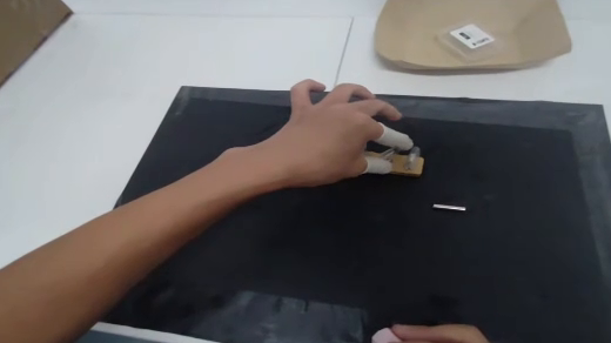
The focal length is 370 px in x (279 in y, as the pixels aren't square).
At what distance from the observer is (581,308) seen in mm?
264

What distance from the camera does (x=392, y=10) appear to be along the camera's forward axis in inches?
16.18

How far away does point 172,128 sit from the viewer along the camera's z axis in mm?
409

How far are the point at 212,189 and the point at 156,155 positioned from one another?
193 mm

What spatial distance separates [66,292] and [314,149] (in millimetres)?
175

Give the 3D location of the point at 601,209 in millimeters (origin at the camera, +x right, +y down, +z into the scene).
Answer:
(245, 41, 299)

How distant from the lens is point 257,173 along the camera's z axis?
23.7 cm

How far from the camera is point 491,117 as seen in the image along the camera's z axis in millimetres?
361

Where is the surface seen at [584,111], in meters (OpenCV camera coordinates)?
(0.268, -0.077, 0.348)

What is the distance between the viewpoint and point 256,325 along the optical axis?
0.29m

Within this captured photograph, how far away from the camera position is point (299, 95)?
29.5cm

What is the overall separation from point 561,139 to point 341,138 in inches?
8.96

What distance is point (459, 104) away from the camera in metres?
0.37

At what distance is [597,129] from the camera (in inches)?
13.20

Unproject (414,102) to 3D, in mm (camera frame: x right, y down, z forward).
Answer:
(113, -96, 382)
